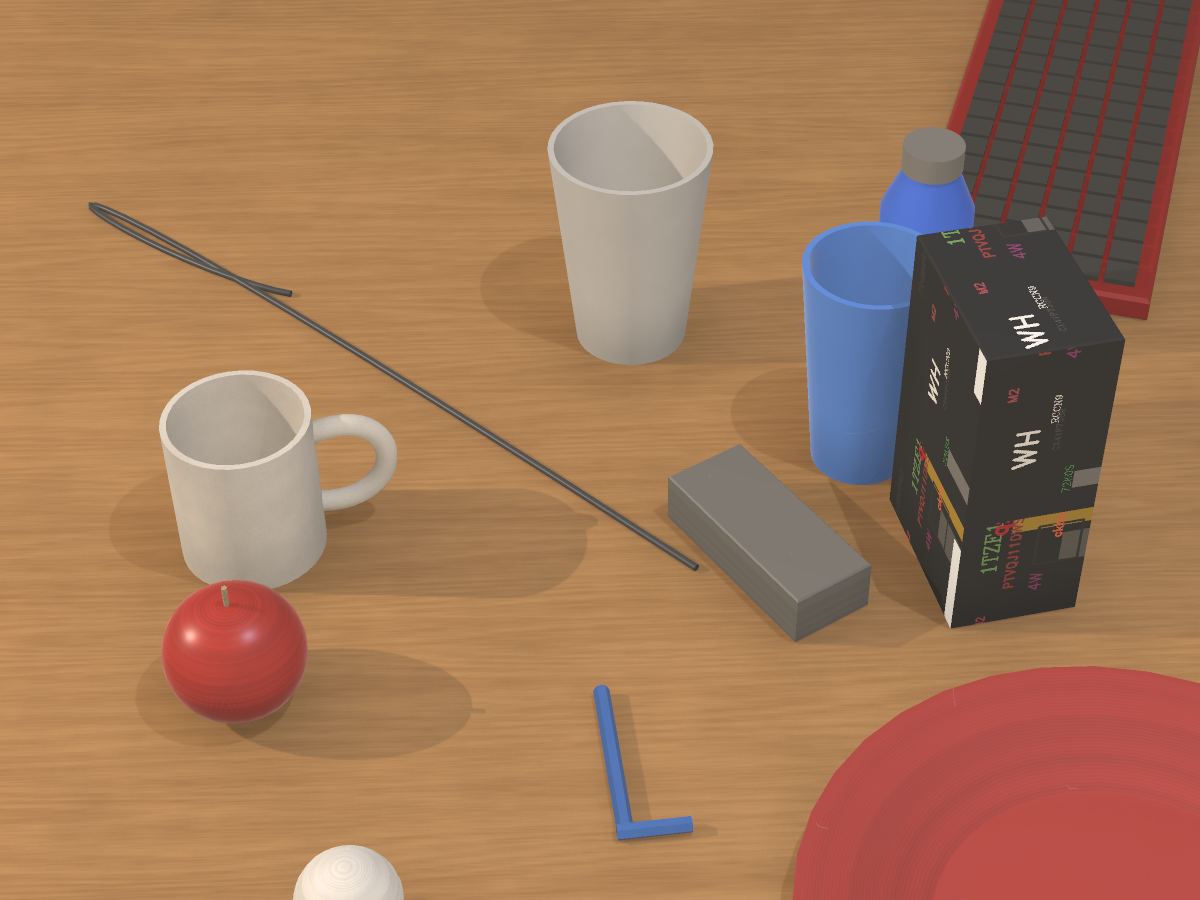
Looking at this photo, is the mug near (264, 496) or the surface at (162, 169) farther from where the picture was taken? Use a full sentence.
Of the mug near (264, 496) and the surface at (162, 169), the camera is farther from the surface at (162, 169).
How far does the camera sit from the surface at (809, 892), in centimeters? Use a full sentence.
The estimated depth of the surface at (809, 892) from the camera is 86.0 cm.
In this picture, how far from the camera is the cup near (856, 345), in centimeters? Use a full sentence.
The z-distance from the camera to the cup near (856, 345) is 99.7 cm.
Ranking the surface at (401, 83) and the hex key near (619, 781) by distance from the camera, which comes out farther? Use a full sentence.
Depth comparison of the surface at (401, 83) and the hex key near (619, 781): the farther is the surface at (401, 83).
